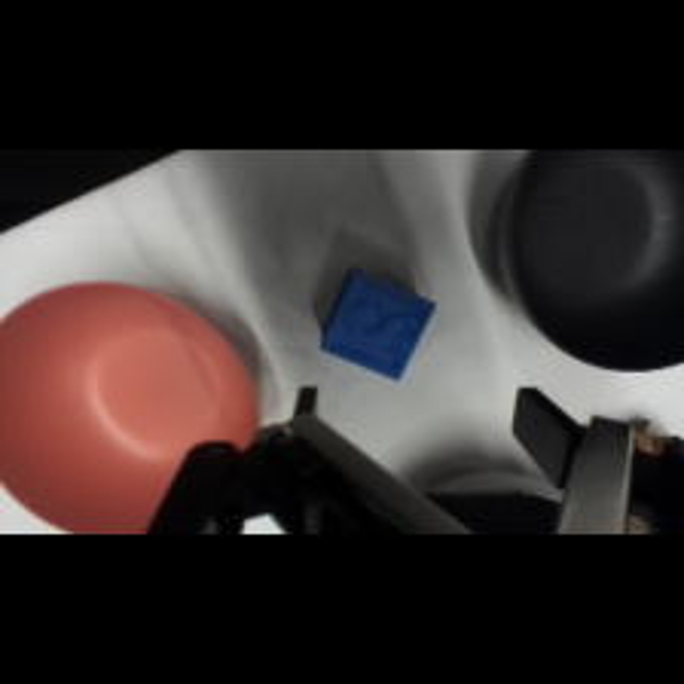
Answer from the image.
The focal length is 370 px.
* **the blue cube width, estimated:** 0.06 metres
* **lens-to-pink bowl located at <123, 398> distance:** 0.28 metres
* **the black bowl located at <596, 251> depth:** 0.27 metres
* **the white table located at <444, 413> z distance from camera:** 0.29 metres
